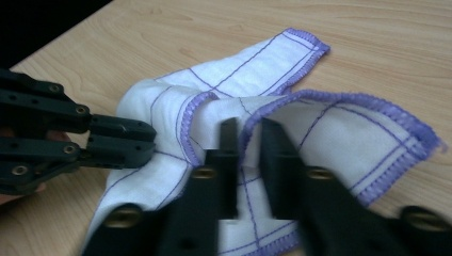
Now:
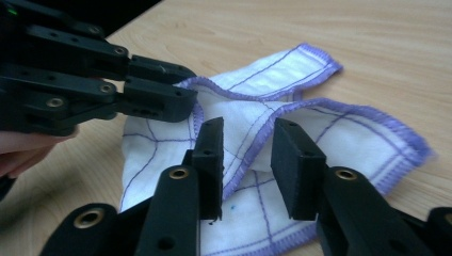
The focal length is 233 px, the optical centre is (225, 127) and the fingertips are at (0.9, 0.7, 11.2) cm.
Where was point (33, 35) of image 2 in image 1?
out of view
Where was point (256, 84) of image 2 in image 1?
[242, 81]
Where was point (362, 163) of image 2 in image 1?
[358, 157]
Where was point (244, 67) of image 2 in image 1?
[229, 57]
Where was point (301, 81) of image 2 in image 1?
[287, 75]
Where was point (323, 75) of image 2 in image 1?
[310, 62]
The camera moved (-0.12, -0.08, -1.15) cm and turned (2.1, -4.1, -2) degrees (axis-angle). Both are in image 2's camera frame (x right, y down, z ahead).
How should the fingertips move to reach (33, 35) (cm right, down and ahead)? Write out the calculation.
Match in image 1: out of view, so can't triangulate
Estimated depth: about 12.0 cm
Right of the camera = (x - centre x) * depth / focal length = (33 - 225) * 12.0 / 233 = -9.9 cm
Down from the camera = (y - centre y) * depth / focal length = (35 - 127) * 12.0 / 233 = -4.7 cm
From the fingertips = (right, down, depth) - fingertips = (-9.9, -4.7, 12.0) - (0.9, 0.7, 11.2) = (-10.8, -5.4, 0.8) cm
Between the fingers? no
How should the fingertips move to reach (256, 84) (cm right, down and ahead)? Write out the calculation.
Match in image 1: (242, 81)
Lens distortion: small
With the camera's turn undone = (242, 81) rotated by (-2.1, 4.1, 2) degrees = (260, 90)
Disparity in y = 90 - 84 = 6 px, too small to triangulate
Estimated depth: about 20.4 cm
Right of the camera = (x - centre x) * depth / focal length = (256 - 225) * 20.4 / 233 = 2.7 cm
Down from the camera = (y - centre y) * depth / focal length = (84 - 127) * 20.4 / 233 = -3.8 cm
From the fingertips = (right, down, depth) - fingertips = (2.7, -3.8, 20.4) - (0.9, 0.7, 11.2) = (1.8, -4.5, 9.2) cm
Between the fingers? no
